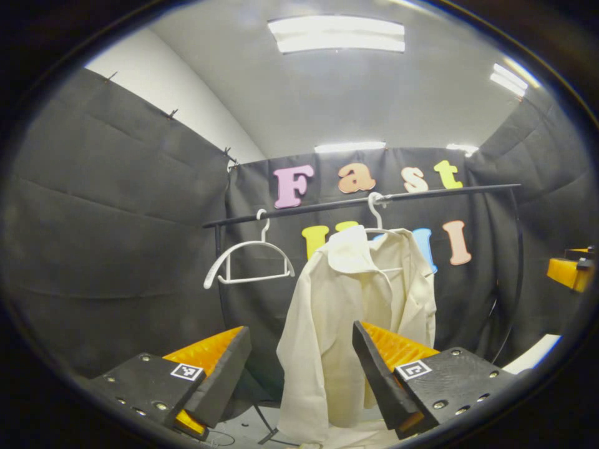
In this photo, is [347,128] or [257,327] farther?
[347,128]

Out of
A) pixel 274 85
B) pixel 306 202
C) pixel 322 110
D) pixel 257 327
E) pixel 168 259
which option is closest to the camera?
pixel 168 259

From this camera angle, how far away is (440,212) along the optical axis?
95.3 centimetres

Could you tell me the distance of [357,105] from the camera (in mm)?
2043

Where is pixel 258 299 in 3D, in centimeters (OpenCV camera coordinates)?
(-23.4, 48.8, 105.1)

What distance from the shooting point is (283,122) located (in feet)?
8.519

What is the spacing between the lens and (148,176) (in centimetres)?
74.1

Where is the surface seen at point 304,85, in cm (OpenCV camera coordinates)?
(6.7, -193.1, 188.2)

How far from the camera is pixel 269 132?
2.835 m

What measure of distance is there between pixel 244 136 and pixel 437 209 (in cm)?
271.8

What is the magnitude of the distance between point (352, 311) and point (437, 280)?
844mm

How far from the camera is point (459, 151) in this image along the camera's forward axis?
39.59 inches

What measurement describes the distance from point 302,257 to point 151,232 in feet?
2.711

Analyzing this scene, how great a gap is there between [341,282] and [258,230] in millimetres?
971

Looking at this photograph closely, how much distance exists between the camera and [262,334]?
0.973 metres

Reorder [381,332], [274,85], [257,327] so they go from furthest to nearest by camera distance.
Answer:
1. [274,85]
2. [257,327]
3. [381,332]

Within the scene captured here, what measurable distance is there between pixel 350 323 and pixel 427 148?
142.3 centimetres

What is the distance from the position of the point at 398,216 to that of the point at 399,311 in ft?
2.589

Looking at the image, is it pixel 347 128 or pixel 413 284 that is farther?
pixel 347 128

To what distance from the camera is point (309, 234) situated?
118.5 cm

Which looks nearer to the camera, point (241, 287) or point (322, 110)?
point (241, 287)

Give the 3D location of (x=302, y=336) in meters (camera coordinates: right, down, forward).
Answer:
(0.005, 0.210, 0.282)

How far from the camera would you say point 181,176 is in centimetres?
97.3
